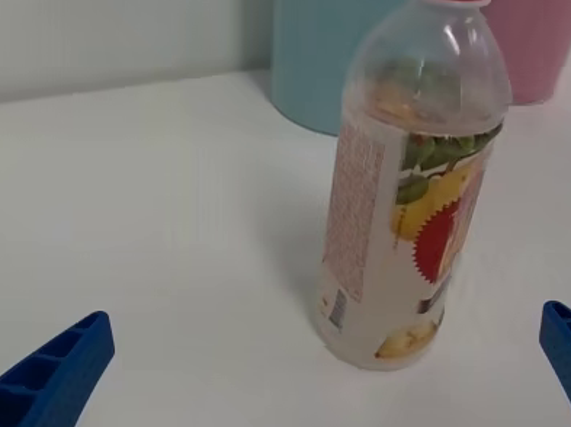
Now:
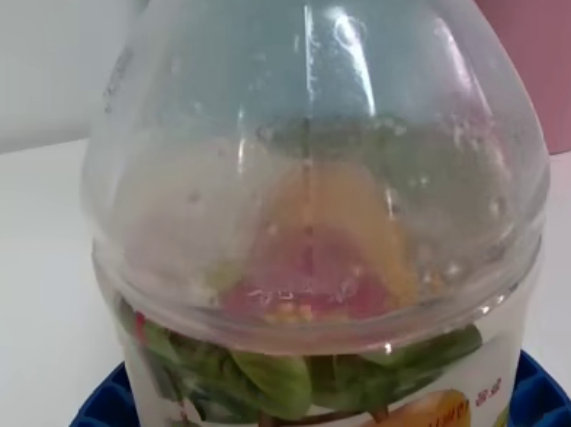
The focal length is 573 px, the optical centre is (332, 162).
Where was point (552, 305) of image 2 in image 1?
[512, 188]
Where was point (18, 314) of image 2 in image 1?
[184, 174]
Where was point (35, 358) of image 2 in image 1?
[202, 196]
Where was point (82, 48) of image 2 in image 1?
[198, 11]
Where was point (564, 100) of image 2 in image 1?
[532, 64]
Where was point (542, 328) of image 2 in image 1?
[504, 199]
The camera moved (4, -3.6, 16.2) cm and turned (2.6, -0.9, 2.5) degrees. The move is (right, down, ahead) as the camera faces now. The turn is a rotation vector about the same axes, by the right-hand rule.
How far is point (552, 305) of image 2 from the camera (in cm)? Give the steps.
Match in image 1: (512, 188)
Lens distortion: small
With the camera's turn undone = (512, 188) rotated by (-2.6, 0.9, -2.5) degrees = (524, 206)
Parallax in y = 206 − 305 = -99 px
Pixels from centre = 206 − 162 = 44 px
Depth = (focal length × move down − pixels from centre × move ahead) ÷ parallax = (573 × (-3.6) − 44 × 16.2) ÷ (-99) = (-2062.8 − 712.8) ÷ (-99) = -2775.6 ÷ (-99) = 28.0 cm
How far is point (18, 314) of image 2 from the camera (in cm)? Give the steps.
Match in image 1: (184, 174)
Lens distortion: small
With the camera's turn undone = (184, 174) rotated by (-2.6, 0.9, -2.5) degrees = (194, 206)
Parallax in x = 194 − 18 = 176 px
Pixels from centre = 194 − 332 = -138 px
Depth = (focal length × move right − pixels from centre × move ahead) ÷ parallax = (573 × 4 − (-138) × 16.2) ÷ 176 = (2292 − (-2235.6)) ÷ 176 = 4527.6 ÷ 176 = 25.7 cm
